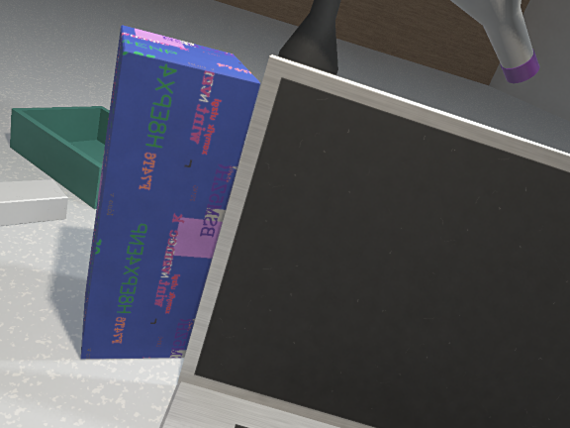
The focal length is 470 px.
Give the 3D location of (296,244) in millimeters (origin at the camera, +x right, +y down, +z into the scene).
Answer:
(7, 18, 278)

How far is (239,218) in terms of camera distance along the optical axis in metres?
0.275

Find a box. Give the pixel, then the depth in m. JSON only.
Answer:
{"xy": [162, 192], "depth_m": 0.277}

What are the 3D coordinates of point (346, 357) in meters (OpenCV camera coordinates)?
(0.039, 0.091, 0.300)

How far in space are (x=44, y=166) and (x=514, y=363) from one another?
0.495 metres

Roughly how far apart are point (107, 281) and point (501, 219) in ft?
0.781

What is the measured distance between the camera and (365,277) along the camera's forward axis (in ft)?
0.925

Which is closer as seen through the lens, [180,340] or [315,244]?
[315,244]

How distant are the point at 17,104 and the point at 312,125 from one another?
0.589 m

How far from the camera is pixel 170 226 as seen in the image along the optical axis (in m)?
0.290

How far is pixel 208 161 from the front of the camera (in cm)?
27.6

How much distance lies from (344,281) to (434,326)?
6.3cm

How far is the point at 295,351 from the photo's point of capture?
0.300m

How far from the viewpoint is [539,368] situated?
0.294 m

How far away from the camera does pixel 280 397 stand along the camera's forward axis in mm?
312

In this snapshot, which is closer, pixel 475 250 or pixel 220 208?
pixel 475 250

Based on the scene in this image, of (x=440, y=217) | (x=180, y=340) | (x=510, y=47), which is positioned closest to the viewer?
(x=440, y=217)

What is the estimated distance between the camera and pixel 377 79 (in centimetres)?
221.7
